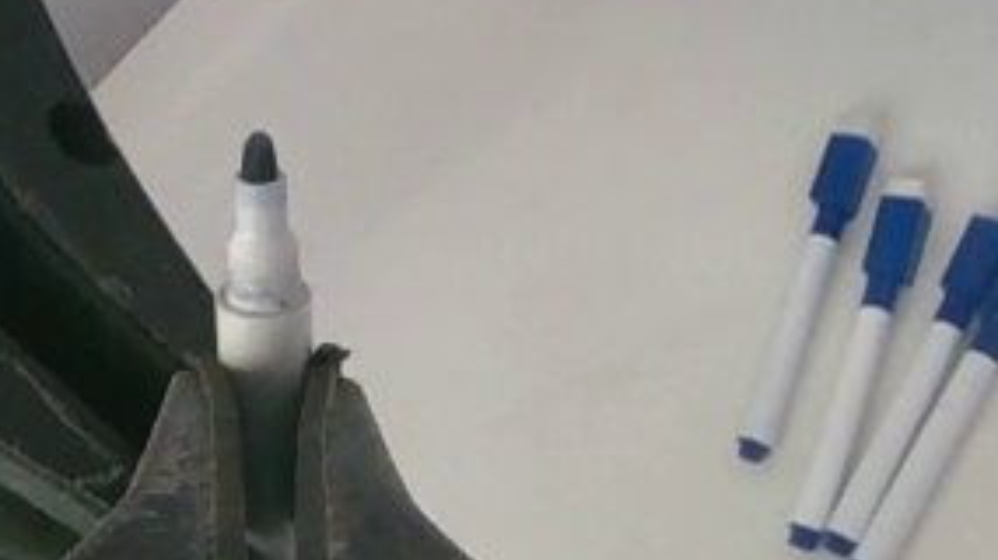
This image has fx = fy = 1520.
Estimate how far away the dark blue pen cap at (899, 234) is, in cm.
44.6
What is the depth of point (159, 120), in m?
0.659
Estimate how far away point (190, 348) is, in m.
0.166
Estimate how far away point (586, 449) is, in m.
0.472
